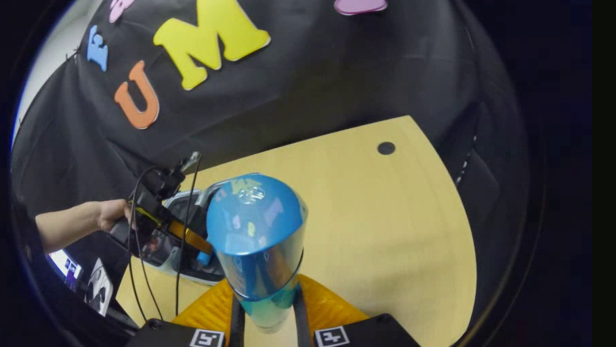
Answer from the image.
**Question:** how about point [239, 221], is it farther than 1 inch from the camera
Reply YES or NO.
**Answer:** YES

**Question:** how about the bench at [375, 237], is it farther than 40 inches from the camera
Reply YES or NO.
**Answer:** NO

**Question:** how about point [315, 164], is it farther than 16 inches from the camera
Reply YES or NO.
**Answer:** YES

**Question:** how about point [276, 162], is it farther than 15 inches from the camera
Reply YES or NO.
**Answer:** YES

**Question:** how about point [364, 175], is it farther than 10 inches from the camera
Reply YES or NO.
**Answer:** YES

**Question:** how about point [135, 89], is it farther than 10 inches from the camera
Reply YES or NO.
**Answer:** YES

